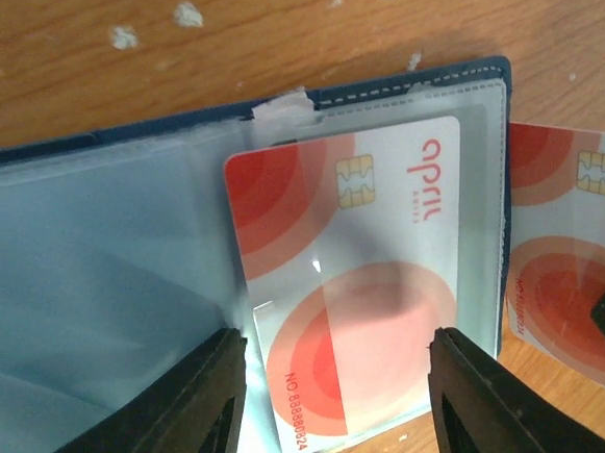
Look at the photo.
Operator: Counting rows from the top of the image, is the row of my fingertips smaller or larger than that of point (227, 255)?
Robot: larger
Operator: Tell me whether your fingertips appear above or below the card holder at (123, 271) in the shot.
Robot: below
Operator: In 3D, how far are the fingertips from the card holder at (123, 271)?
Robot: 2.0 inches
